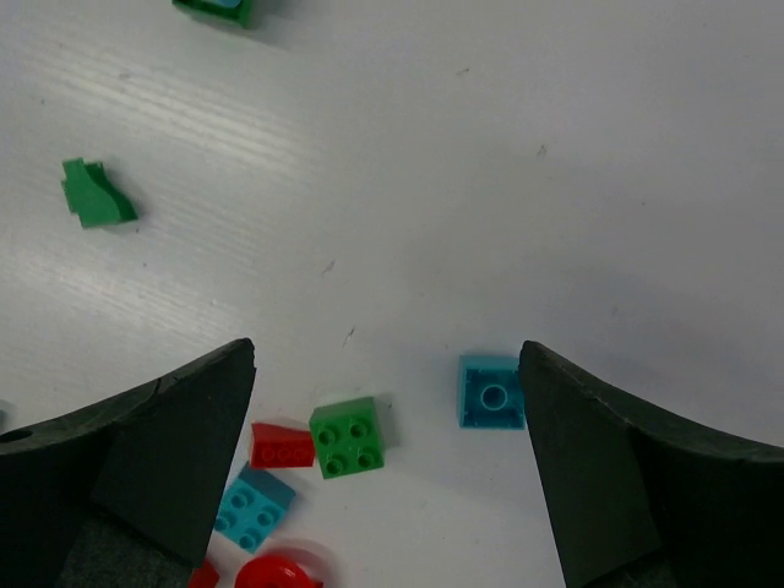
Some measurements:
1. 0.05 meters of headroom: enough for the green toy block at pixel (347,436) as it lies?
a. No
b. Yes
b. Yes
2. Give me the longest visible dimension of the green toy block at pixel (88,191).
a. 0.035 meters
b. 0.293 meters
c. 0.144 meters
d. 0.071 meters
a. 0.035 meters
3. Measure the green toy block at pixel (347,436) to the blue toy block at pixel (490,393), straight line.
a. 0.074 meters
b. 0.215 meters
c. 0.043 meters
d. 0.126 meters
a. 0.074 meters
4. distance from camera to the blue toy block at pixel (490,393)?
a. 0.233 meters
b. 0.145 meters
a. 0.233 meters
